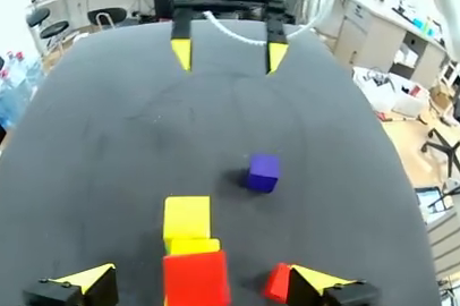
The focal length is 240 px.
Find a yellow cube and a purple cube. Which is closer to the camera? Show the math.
Yellow cube: pixel (186, 221), depth ≈ 15.8 cm
Purple cube: pixel (264, 171), depth ≈ 24.9 cm
Comparison: 15.8 < 24.9
Closer to the camera: yellow cube
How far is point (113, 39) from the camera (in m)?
0.505
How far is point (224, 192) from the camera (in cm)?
27.2
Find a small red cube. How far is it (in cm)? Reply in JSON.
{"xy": [196, 278], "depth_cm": 11.2}
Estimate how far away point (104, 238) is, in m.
0.244
